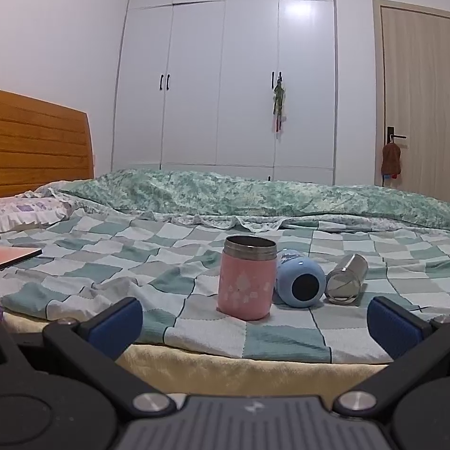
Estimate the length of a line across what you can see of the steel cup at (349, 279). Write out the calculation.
Real size: about 6.1 cm
Edges: (327, 273), (362, 283)
Apparent size = sqrt((362 - 327)^2 + (283 - 273)^2) = 36 px
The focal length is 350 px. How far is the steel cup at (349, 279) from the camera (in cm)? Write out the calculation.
Distance = focal length * real size / apparent size = 350 * 6.1 / 36 = 59.3 cm
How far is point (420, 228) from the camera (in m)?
1.25
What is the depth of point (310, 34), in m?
2.34
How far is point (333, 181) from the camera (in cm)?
242.2
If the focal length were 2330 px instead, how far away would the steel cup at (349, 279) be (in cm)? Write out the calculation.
Distance = focal length * real size / apparent size = 2330 * 6.1 / 36 = 394.8 cm
